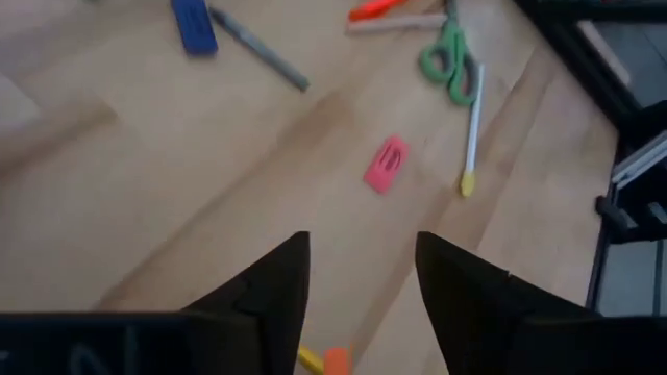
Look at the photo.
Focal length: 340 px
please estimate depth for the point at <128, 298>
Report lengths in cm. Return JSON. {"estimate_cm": 17.2}
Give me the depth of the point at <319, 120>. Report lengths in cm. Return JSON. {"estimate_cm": 26.1}
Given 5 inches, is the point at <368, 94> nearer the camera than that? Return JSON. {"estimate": false}
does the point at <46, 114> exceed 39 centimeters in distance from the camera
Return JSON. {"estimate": false}
